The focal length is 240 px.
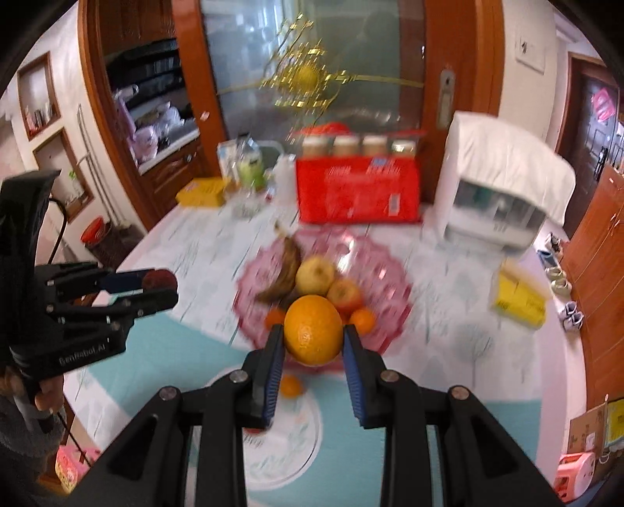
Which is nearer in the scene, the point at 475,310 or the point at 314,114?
the point at 475,310

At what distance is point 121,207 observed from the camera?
3.941ft

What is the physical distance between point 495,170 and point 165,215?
1.736 meters

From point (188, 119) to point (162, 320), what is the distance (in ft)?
5.952

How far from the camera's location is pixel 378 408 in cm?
6.9

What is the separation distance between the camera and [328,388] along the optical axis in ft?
1.065

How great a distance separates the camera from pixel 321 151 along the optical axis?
47.2 centimetres

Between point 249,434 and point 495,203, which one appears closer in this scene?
point 249,434

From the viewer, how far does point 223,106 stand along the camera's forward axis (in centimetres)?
59.7

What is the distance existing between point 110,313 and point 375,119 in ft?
2.187

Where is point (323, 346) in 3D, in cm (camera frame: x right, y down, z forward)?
(0.5, 3.7, 10.7)

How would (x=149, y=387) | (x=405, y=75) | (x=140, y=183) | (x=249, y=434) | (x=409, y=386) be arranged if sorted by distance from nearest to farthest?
(x=409, y=386), (x=249, y=434), (x=149, y=387), (x=405, y=75), (x=140, y=183)

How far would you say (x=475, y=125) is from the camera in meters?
0.290

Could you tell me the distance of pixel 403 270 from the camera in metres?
0.373

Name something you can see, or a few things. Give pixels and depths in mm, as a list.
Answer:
- large orange (313, 329): 108 mm
- small orange (291, 385): 305 mm

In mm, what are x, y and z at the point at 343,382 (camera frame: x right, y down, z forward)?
(46, 171, 329)

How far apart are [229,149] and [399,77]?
55.6 cm

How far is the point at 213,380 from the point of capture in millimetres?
338
